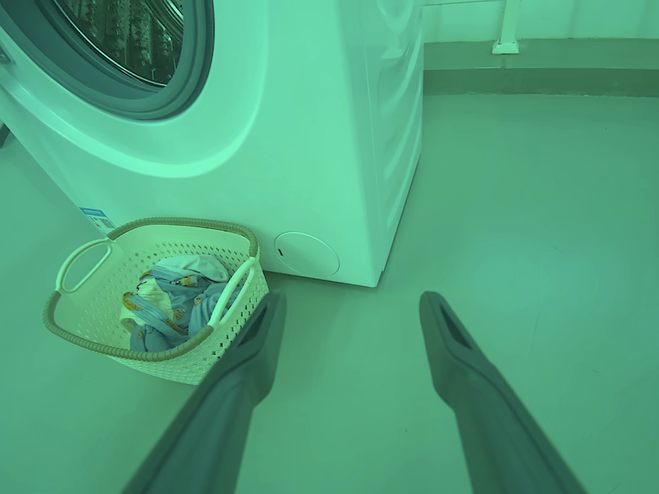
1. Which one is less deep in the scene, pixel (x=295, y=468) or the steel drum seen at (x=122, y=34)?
Looks like pixel (x=295, y=468).
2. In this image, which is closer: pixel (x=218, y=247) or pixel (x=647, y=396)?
Pixel (x=647, y=396) is nearer.
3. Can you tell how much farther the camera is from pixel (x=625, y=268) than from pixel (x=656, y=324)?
About 6.6 centimetres further away.
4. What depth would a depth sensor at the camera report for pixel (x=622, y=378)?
I'd say 38.0 centimetres.
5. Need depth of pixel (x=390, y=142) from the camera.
46.6 centimetres, roughly.
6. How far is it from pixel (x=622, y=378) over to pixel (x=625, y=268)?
Estimated: 18.2 centimetres.
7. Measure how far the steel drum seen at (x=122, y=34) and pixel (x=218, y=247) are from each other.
It's about 33.2 centimetres.
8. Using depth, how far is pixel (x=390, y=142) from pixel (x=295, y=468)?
41.9 centimetres
